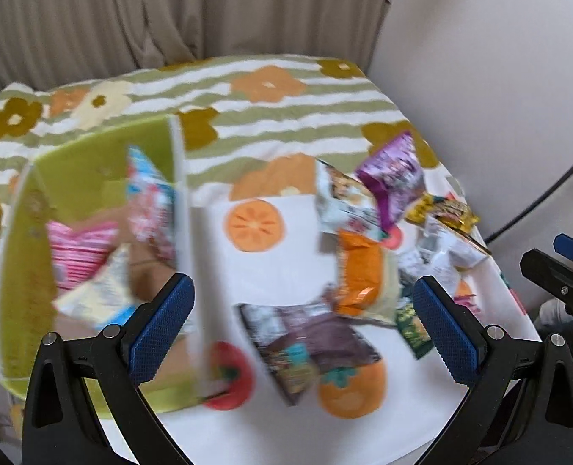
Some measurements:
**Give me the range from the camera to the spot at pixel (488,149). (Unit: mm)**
Close to 653 mm.

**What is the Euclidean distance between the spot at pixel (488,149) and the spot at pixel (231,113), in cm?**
Best guess: 89.9 cm.

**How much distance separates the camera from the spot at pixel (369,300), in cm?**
The depth is 27.6 cm.

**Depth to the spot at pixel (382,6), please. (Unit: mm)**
897 mm.

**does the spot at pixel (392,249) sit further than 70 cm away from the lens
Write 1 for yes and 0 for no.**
0

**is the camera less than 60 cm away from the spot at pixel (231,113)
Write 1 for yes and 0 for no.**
0

